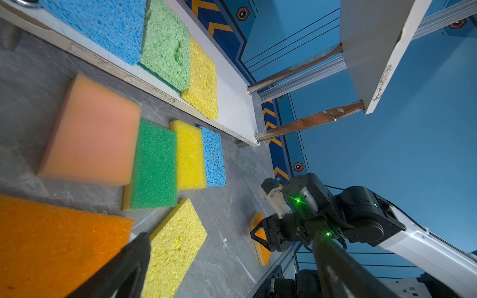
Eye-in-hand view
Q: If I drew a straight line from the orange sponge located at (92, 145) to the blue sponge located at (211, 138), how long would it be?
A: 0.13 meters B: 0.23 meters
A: B
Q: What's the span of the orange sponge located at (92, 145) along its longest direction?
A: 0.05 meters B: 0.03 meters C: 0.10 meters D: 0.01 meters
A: C
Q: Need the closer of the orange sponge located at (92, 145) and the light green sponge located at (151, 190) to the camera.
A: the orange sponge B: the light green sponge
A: A
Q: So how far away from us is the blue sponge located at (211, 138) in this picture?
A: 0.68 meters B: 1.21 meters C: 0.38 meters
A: C
